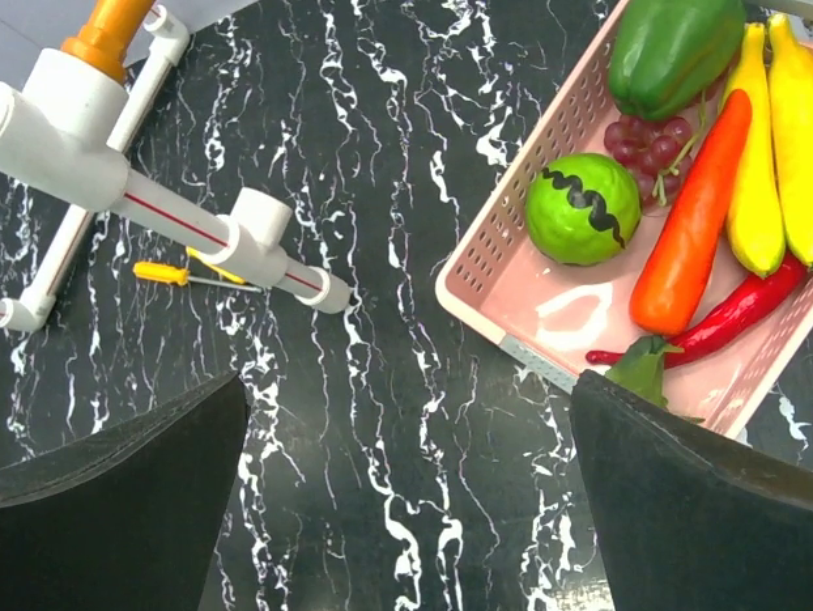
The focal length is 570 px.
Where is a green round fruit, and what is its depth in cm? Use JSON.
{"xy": [582, 208], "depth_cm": 37.8}
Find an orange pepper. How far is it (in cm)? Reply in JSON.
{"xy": [689, 225], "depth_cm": 37.8}
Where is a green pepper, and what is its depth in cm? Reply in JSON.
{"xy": [669, 42], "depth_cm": 35.6}
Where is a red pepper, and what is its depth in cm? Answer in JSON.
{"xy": [735, 314], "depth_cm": 37.8}
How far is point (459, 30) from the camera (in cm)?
54.5
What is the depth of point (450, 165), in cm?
51.6
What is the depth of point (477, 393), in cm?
46.1
